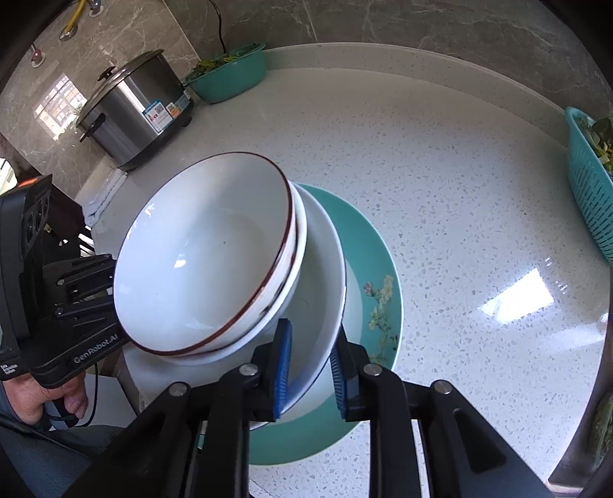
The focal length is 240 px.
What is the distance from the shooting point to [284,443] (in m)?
0.102

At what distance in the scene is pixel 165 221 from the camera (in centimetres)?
12.2

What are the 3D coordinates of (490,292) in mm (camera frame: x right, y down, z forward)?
(133, 20, 133)

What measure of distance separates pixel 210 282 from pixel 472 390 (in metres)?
0.187

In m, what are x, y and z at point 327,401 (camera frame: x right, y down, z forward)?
(0.012, 0.079, 0.121)

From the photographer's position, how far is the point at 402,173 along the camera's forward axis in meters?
0.191

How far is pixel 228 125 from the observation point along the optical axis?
313 millimetres

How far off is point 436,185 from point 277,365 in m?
0.192

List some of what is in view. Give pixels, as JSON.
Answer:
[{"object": "white plate", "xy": [325, 244]}]

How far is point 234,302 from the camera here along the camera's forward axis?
128 millimetres

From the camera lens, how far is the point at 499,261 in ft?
0.453

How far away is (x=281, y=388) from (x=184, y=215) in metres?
0.113

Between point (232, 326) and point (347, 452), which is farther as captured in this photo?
point (347, 452)

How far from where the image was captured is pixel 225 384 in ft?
0.222

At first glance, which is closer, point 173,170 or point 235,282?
point 235,282

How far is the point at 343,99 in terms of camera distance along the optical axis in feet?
0.870

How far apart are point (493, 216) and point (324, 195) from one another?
0.485ft

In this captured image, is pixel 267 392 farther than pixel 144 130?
No
